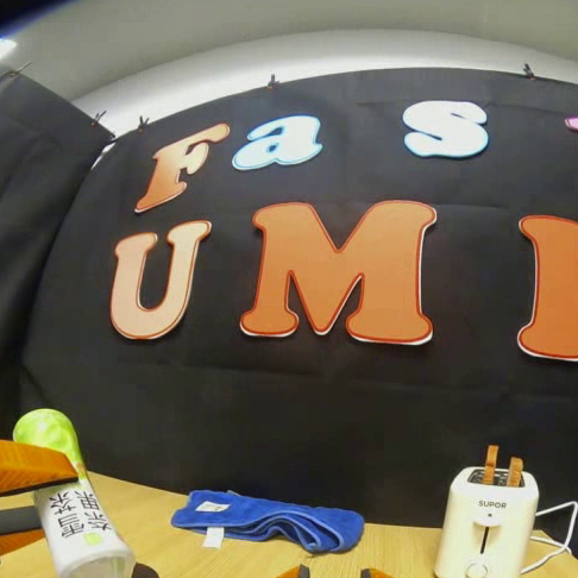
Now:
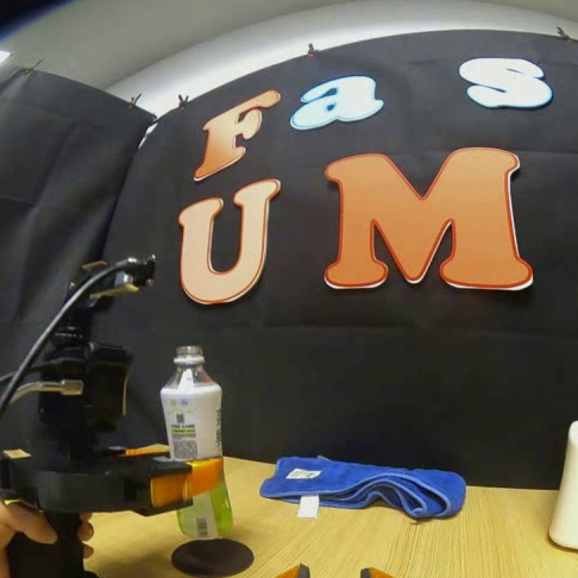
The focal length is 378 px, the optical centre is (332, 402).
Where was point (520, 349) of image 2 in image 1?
[415, 399]
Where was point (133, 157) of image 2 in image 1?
[85, 178]
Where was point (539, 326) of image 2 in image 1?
[435, 378]
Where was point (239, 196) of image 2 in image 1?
[172, 234]
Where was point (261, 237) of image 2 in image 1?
[187, 277]
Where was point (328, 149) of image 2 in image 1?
[261, 192]
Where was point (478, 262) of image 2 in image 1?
[382, 316]
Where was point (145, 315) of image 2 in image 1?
[74, 344]
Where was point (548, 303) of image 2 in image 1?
[446, 357]
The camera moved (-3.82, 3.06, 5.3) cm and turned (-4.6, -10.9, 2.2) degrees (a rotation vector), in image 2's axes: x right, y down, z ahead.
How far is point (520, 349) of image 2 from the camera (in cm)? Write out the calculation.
Match in image 1: (415, 399)
Lens distortion: too large to triangulate
Depth ≈ 52.3 cm
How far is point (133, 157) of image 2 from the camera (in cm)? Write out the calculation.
Match in image 1: (85, 178)
Lens distortion: too large to triangulate
Depth ≈ 100.0 cm
